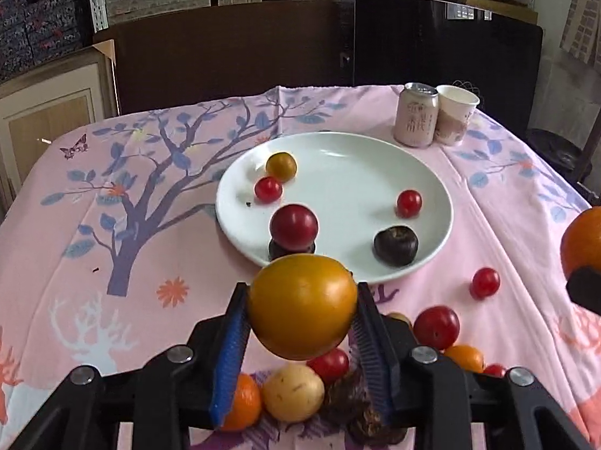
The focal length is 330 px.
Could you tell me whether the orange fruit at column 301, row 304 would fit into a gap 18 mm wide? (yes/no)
no
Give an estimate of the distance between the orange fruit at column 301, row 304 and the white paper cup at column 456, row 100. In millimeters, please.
456 mm
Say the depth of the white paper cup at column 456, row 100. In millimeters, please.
438 mm
